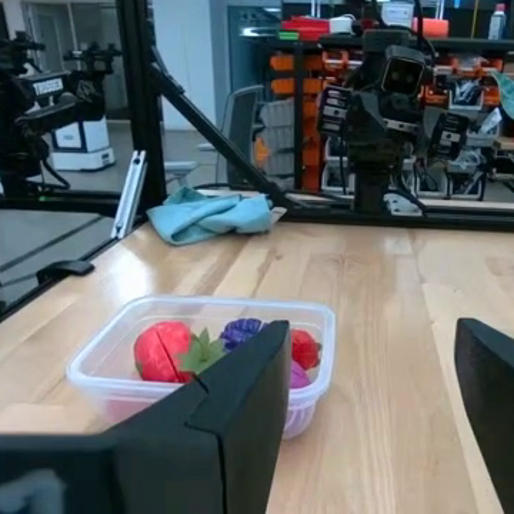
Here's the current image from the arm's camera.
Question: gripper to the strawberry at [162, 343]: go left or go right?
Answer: Left.

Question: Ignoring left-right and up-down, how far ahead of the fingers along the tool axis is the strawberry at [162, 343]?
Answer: Around 199 millimetres.

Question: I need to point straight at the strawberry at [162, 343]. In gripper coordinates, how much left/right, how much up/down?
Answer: 133 millimetres to the left; 121 millimetres down.

